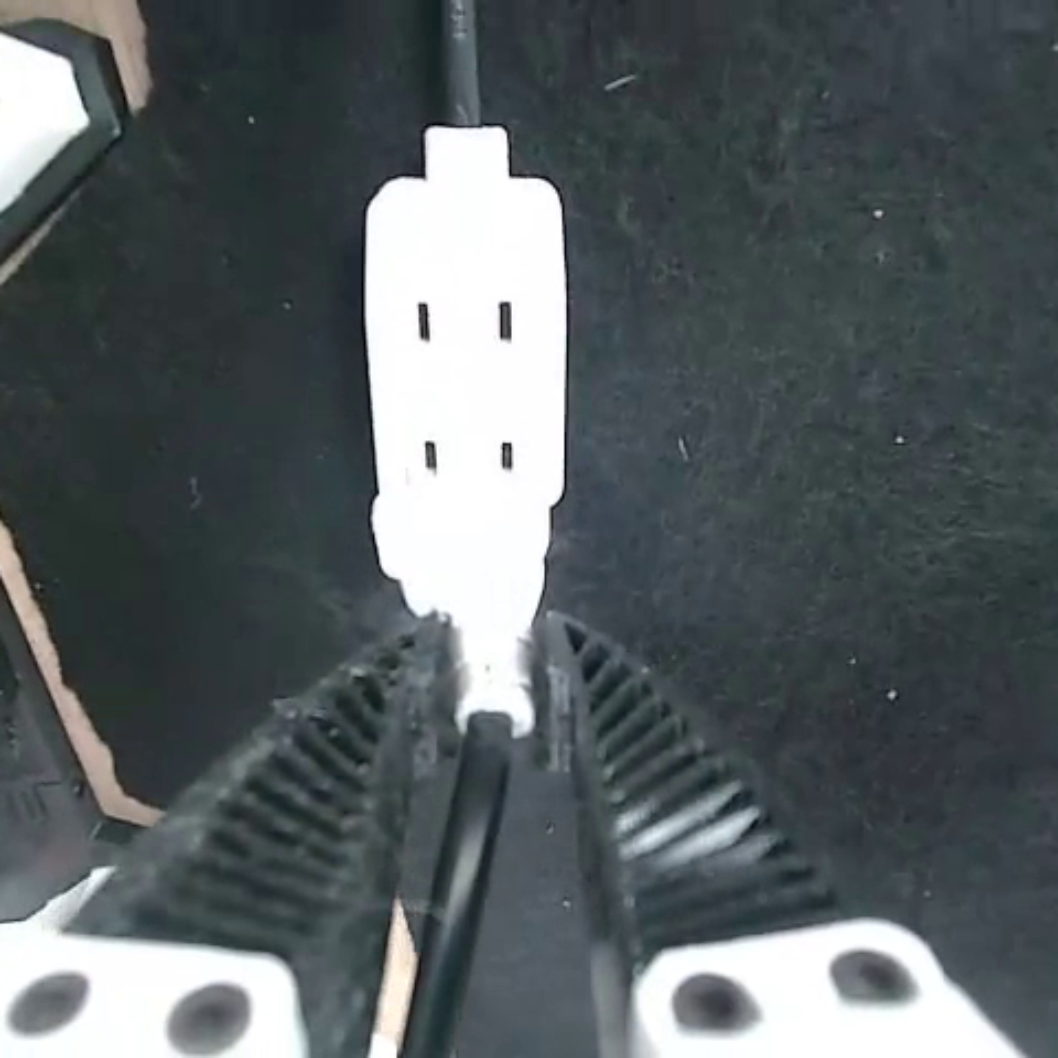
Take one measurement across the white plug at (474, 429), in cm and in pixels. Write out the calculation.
True size ≈ 2.7 cm
Opposite edges: (373, 429), (563, 429)
Size in pixels = 563 - 373 = 190 px
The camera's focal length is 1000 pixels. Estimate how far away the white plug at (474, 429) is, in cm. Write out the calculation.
Depth = focal length × true size / size in pixels = 1000 × 2.7 / 190 = 14.2 cm
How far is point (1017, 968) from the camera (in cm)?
21.7
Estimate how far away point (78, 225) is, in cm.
15.5
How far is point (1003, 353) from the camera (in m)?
0.16
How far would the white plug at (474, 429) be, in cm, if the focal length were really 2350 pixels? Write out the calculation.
Depth = focal length × true size / size in pixels = 2350 × 2.7 / 190 = 33.4 cm
